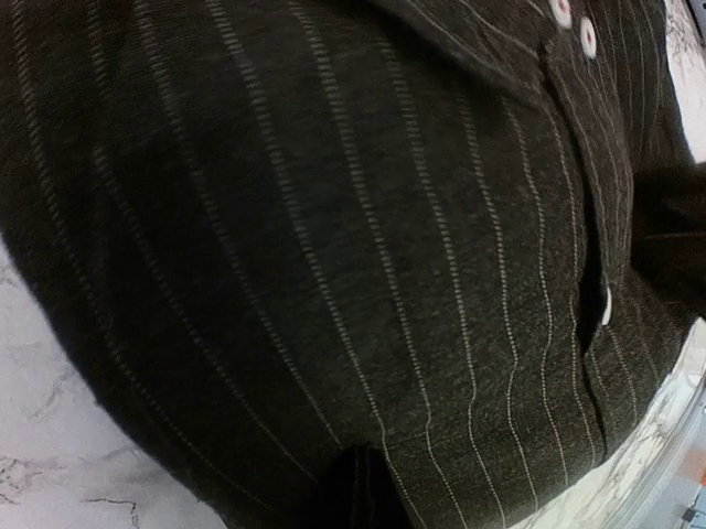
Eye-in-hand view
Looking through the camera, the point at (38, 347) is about 6.5 cm away.
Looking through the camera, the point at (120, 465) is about 7.5 cm away.
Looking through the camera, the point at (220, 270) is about 8.1 cm away.
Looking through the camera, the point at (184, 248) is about 7.7 cm away.
